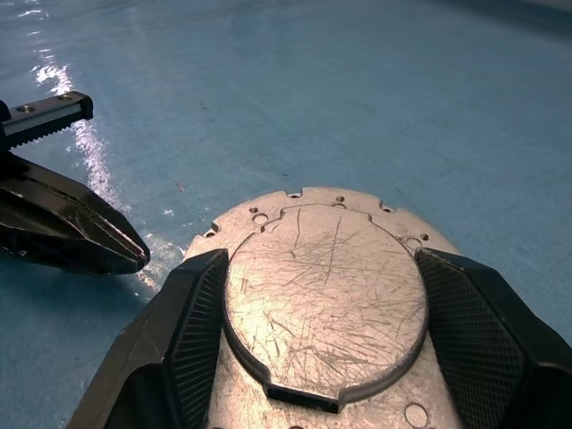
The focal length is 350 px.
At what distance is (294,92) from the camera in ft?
0.879

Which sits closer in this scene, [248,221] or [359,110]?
[248,221]

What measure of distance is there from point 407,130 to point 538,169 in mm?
79

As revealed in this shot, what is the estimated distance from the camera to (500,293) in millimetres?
74

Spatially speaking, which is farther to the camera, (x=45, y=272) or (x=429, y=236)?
(x=45, y=272)

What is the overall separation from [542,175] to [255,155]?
0.167 meters

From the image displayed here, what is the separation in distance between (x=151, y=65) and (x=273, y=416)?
0.987 ft

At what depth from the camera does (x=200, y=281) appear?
8.2cm

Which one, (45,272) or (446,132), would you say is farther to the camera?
(446,132)

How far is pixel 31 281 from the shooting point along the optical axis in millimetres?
148

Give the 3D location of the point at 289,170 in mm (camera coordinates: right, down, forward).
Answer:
(4, -27, 206)

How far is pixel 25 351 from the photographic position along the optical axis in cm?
12.8

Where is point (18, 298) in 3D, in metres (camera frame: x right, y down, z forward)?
(-0.107, 0.034, 0.142)

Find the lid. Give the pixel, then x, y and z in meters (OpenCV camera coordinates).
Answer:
[326,296], at (0.012, 0.021, 0.093)

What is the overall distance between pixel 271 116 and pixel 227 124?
3.1cm

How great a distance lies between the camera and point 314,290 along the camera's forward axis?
9.5cm

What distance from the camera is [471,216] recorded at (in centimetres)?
17.9

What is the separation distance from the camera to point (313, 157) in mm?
214
